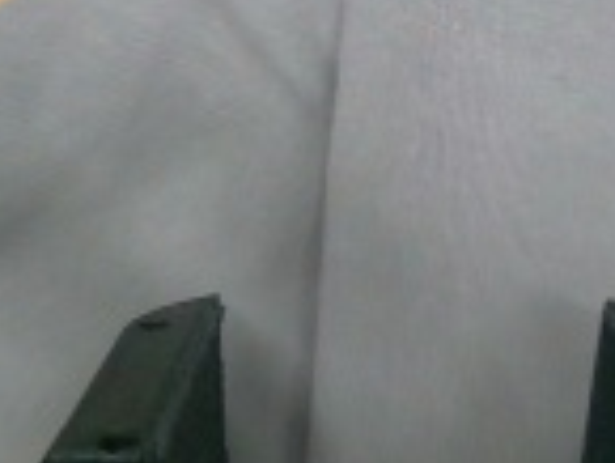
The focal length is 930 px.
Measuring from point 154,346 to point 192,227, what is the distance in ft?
0.106

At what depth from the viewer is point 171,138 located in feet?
0.415

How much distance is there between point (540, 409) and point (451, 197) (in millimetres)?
33

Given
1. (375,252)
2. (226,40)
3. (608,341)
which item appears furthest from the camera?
(226,40)

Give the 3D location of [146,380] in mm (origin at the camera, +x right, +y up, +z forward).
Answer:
(-14, -13, 79)

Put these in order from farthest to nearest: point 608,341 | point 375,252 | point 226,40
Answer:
point 226,40 > point 375,252 > point 608,341

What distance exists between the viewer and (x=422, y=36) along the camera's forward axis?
0.472 feet

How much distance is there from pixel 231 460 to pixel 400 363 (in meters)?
0.022

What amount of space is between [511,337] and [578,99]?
45 mm

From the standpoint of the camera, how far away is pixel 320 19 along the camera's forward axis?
5.70 inches

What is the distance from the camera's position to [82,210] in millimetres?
119

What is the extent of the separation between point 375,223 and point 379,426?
0.096 feet

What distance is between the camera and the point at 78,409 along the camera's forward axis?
0.075m

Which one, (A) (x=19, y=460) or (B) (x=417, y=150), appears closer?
(A) (x=19, y=460)

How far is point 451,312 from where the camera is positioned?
10.8cm

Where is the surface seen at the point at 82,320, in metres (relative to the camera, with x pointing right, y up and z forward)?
(-0.026, -0.011, 0.107)

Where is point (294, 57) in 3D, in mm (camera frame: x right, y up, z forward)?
(-2, 25, 138)

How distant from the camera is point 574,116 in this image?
0.133m

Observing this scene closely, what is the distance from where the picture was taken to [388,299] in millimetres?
109

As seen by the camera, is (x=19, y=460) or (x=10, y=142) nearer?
(x=19, y=460)

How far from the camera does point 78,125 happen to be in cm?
12.7
